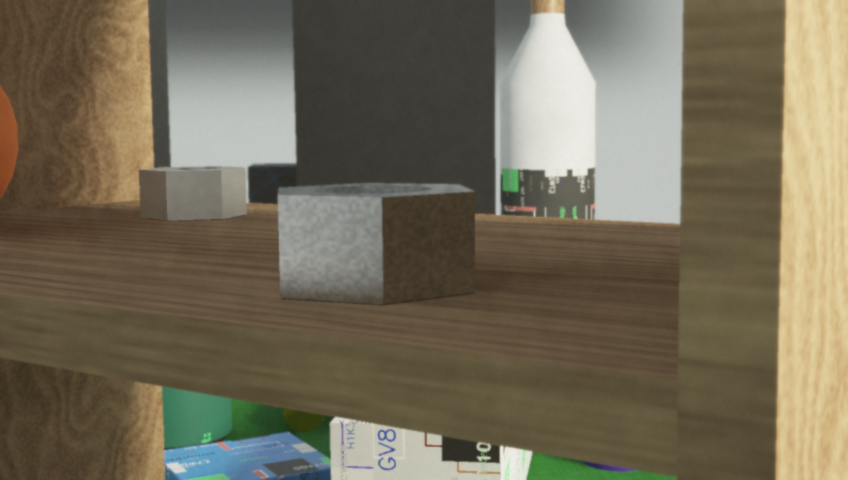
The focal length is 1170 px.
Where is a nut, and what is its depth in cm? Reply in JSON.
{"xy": [192, 193], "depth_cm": 39.6}
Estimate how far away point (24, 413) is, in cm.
45.4
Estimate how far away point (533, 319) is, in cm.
20.3
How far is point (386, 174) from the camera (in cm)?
318.3
